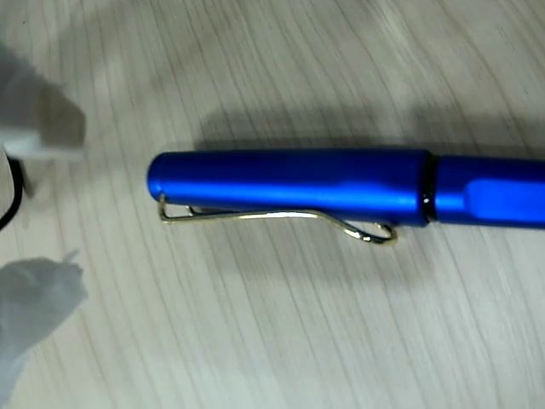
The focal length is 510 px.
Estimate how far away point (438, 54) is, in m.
0.087
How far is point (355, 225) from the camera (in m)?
0.096
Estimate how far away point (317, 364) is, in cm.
10.0
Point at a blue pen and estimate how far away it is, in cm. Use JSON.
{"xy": [388, 187], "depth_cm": 8.4}
